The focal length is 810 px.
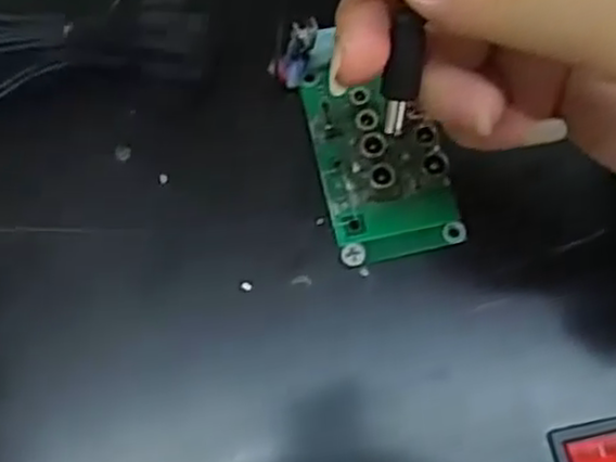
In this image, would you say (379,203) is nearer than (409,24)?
No

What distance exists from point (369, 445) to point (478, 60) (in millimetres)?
247

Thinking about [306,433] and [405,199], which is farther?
[306,433]

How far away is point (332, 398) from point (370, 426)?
0.024m

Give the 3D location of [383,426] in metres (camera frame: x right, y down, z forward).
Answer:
(0.037, 0.096, 0.397)

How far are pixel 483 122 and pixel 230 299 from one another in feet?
0.683

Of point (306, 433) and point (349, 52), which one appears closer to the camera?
point (349, 52)

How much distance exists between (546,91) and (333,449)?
0.248 m

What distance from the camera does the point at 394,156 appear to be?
0.264m

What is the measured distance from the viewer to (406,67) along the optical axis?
18.6 cm

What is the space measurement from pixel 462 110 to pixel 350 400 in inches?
9.51

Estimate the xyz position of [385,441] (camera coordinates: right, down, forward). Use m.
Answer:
(0.038, 0.104, 0.398)

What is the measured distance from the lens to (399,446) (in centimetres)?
39.6

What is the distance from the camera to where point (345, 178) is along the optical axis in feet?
0.854

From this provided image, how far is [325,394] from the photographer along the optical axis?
1.301 feet

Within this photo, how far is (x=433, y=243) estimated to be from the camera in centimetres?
25.5

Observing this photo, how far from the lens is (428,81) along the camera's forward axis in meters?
0.189

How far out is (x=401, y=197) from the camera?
0.847ft

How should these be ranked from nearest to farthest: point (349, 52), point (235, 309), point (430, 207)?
point (349, 52), point (430, 207), point (235, 309)

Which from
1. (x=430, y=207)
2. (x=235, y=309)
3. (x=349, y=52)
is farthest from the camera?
(x=235, y=309)

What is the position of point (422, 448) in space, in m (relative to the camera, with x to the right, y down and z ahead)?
(0.055, 0.105, 0.392)

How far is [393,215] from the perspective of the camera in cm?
25.7

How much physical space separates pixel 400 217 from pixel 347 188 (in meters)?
0.019
